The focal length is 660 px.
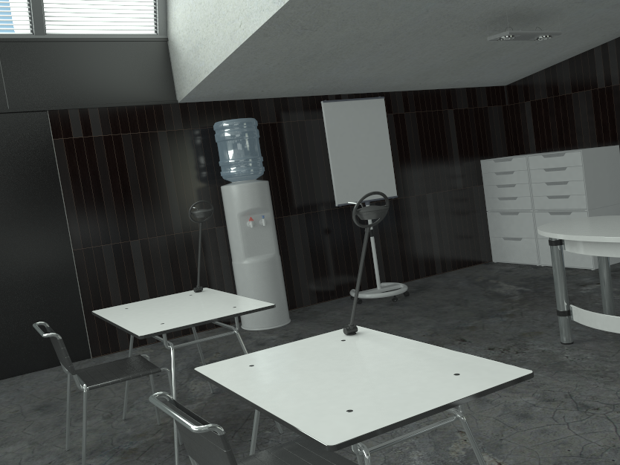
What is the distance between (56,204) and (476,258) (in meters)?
4.54

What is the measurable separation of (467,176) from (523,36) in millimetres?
2445

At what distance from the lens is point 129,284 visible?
17.7ft

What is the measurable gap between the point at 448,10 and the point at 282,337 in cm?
275

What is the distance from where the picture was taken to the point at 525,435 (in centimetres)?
301

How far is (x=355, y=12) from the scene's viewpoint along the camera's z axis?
4.31 metres

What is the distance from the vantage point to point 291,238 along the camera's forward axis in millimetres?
6185

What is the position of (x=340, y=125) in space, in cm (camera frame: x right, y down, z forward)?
(27, -97, 600)

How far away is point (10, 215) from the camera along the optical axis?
4.92 m

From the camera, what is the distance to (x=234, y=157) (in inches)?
213

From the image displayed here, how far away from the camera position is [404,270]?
272 inches

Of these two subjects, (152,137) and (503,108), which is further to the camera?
(503,108)

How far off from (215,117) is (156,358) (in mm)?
2133

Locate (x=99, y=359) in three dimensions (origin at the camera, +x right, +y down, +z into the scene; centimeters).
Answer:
(-167, 101, 523)

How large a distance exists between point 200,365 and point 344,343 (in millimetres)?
2545

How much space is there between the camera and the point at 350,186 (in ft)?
19.9

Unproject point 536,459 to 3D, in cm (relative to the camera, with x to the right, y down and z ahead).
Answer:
(94, 94, 279)

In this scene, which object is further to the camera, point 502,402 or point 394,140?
point 394,140

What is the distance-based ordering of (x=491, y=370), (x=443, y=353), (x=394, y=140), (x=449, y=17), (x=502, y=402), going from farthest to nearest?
(x=394, y=140) > (x=449, y=17) > (x=502, y=402) > (x=443, y=353) > (x=491, y=370)

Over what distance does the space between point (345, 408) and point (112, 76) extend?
428cm

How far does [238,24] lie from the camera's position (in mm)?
4465

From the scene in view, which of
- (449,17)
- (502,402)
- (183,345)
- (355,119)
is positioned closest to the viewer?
(183,345)

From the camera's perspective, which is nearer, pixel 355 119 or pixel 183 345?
pixel 183 345
